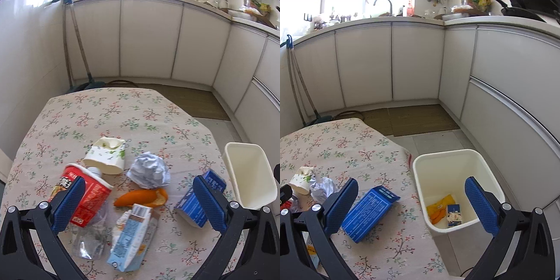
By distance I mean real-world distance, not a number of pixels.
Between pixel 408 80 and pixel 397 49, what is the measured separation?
276 mm

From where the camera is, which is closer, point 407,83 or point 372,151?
point 372,151

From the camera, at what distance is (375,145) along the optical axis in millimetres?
422

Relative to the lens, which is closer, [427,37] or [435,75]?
[427,37]

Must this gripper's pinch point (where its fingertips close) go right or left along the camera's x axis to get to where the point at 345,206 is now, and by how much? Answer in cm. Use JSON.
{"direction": "left", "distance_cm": 4.6}

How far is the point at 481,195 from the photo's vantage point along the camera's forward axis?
79mm

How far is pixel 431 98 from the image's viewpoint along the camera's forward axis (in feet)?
3.83

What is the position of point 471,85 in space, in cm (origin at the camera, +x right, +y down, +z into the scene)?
(30.6, -31.9, 69.9)

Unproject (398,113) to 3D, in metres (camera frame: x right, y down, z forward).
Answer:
(-0.178, -0.217, 1.076)

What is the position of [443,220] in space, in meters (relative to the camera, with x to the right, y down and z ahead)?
(0.102, 0.330, 0.468)

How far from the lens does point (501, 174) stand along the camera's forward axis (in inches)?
22.06

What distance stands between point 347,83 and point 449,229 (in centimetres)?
107.3

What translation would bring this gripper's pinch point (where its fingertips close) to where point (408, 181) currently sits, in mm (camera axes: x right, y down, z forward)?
(-23, 64, 196)

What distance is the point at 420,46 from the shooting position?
2.714ft

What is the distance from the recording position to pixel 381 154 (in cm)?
38.4

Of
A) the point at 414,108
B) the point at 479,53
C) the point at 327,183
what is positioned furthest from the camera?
the point at 414,108

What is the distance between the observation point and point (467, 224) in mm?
238

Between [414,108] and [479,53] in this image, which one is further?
[414,108]

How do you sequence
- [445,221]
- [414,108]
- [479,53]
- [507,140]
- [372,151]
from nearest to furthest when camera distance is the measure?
[372,151] < [445,221] < [507,140] < [479,53] < [414,108]

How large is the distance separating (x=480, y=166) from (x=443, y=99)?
0.81 m

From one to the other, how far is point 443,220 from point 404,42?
110.5 cm

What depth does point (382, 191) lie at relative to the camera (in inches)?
10.30

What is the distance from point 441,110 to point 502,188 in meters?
0.83

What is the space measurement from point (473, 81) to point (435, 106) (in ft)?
1.89

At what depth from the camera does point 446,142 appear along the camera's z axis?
0.85 m

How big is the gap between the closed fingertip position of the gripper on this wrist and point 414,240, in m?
0.18

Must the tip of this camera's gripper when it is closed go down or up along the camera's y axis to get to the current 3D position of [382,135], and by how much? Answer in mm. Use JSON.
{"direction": "up", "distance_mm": 55}
